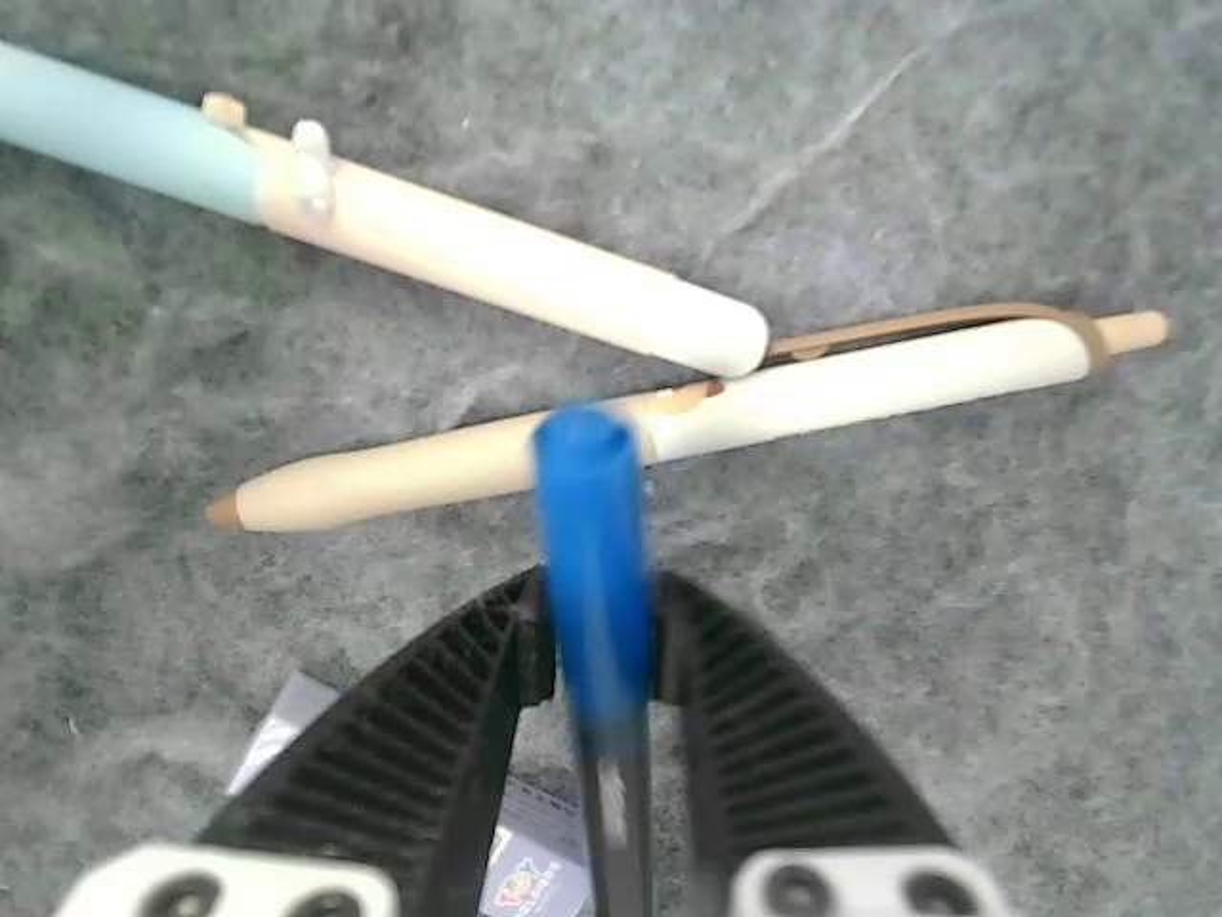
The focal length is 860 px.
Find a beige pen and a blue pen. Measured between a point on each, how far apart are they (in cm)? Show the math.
Beige pen: pixel (1028, 344), depth ≈ 12.7 cm
Blue pen: pixel (587, 472), depth ≈ 10.8 cm
Gap in the image plane ≈ 6.7 cm
Depth gap = 12.7 − 10.8 = 1.9 cm
Straight-line distance = √(gap in the image plane² + depth gap²) = √(6.7² + 1.9²) = 7.0 cm
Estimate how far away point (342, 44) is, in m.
0.121
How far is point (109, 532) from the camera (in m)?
0.138
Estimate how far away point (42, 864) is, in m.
0.153
